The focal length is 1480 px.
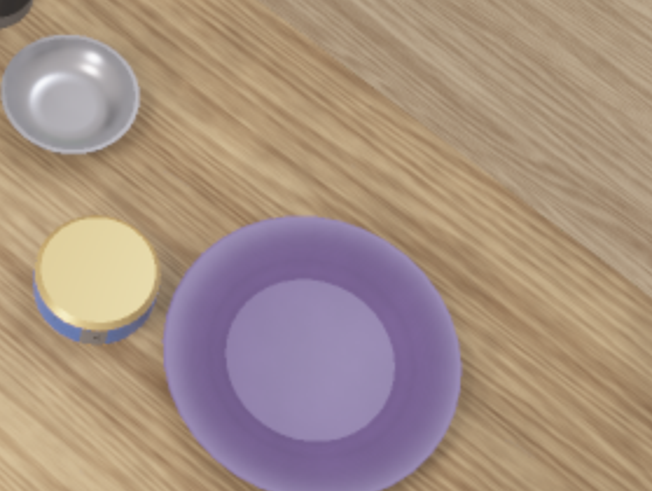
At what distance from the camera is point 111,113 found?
1.074 meters

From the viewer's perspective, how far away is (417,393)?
40.40 inches

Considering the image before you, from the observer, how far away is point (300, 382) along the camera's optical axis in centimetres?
101.8

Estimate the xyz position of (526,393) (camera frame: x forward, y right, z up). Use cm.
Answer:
(105.6, 14.2, -10.5)

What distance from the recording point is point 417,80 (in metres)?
2.081

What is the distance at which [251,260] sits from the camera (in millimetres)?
1041

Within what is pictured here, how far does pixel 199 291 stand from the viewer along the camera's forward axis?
1.021 m

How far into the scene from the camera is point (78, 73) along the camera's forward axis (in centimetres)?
108.3

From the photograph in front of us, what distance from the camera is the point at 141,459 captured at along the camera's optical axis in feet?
3.197

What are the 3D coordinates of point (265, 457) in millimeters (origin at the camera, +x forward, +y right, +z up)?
(982, -41, -141)

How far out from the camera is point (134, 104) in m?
1.061

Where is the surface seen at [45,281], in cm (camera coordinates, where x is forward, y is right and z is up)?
(97.5, -18.7, -2.4)
